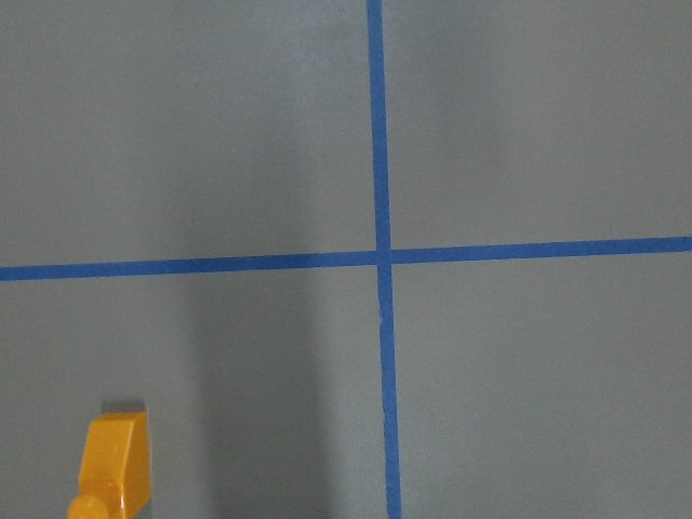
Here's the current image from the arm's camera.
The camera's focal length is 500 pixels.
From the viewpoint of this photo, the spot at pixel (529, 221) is 0.338 metres away.
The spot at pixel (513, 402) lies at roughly 0.344 metres from the camera.
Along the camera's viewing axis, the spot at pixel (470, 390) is 0.345 metres out.
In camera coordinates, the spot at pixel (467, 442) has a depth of 0.346 metres.
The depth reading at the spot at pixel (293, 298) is 0.350 metres.
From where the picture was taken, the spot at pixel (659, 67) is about 0.330 metres away.
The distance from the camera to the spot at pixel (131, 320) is 0.357 metres.
